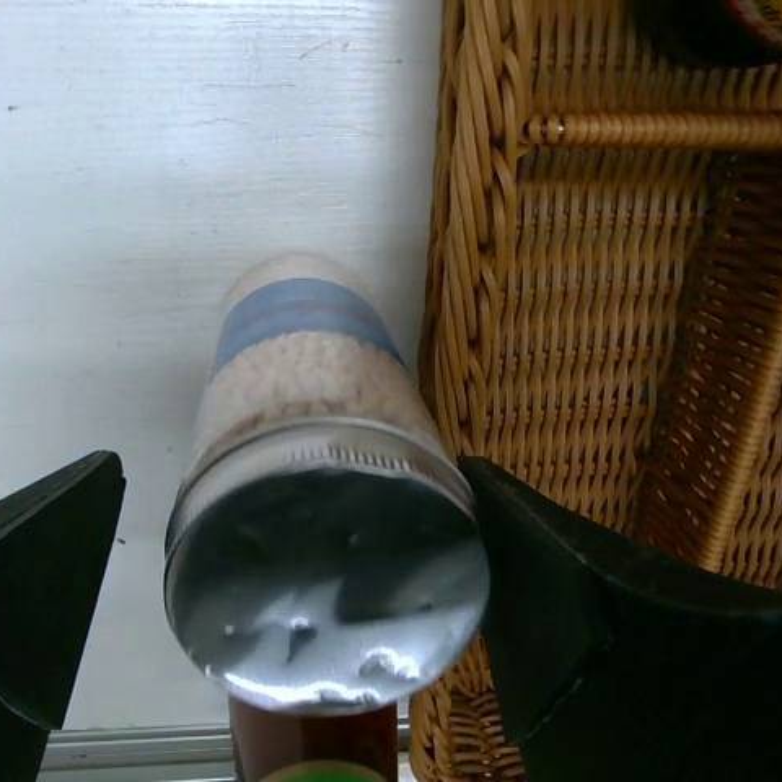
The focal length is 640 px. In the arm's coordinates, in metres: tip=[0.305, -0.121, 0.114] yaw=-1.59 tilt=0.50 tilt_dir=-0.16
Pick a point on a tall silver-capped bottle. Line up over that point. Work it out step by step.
Tall silver-capped bottle: pixel (321, 561)
Where the gripper would land: (285, 469)
Offset right in the picture ≈ 0.005 m
Offset up in the picture ≈ 0.007 m (as if seen from straight overhead; perspective puts the point's pixel below the landing spot)
Picture right, in the arm's axes = (cos(yaw), sin(yaw)) = (cos(-1.59), sin(-1.59)) = (-0.019, -1.000)
Picture up, in the arm's axes = (-sin(yaw), cos(yaw)) = (1.000, -0.019)
Move = offset right * picture right + offset up * picture up = 0.005 * (-0.019, -1.000) + 0.007 * (1.000, -0.019) = (0.007, -0.005) m
Target = tip + move = (0.305, -0.121) + (0.007, -0.005) = (0.312, -0.126) m
Distance to move = sqrt(0.007^2 + (-0.005)^2) = 0.009 m
Lined up before moving (within 0.02 m)? 0.009 < 0.02, so yes
